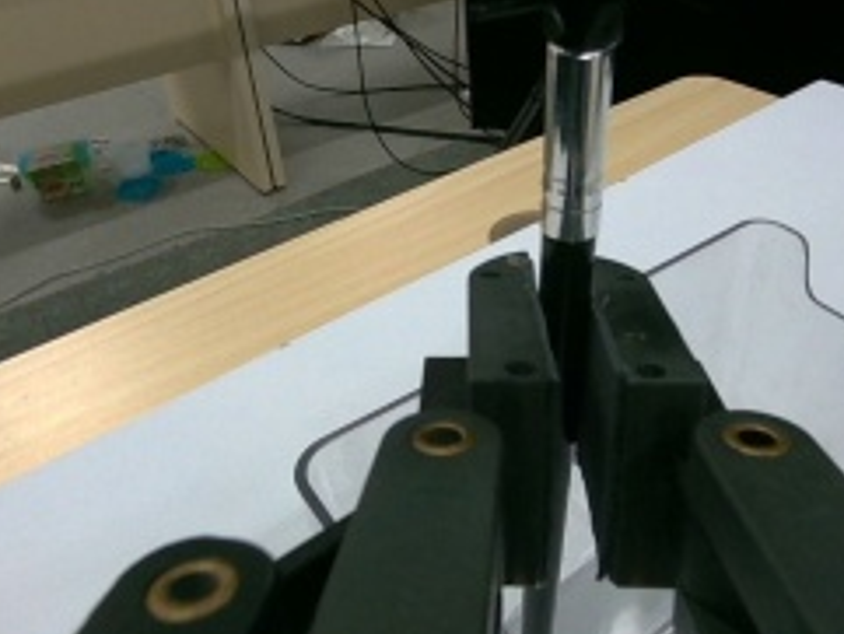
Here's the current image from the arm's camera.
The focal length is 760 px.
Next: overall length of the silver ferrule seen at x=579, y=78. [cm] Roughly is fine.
about 2 cm

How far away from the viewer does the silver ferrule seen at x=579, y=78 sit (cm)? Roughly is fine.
about 8 cm

